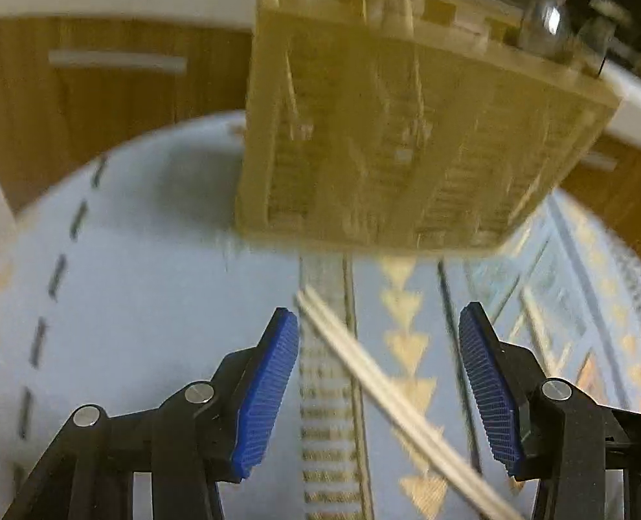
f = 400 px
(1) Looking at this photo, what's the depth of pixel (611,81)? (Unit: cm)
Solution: 15.8 cm
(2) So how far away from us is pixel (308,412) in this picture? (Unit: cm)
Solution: 18.6 cm
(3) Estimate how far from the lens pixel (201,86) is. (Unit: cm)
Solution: 31.2 cm
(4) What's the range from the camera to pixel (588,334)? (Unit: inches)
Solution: 9.4 in
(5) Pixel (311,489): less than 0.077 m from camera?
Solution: No
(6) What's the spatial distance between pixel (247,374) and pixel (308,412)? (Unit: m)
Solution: 0.107 m
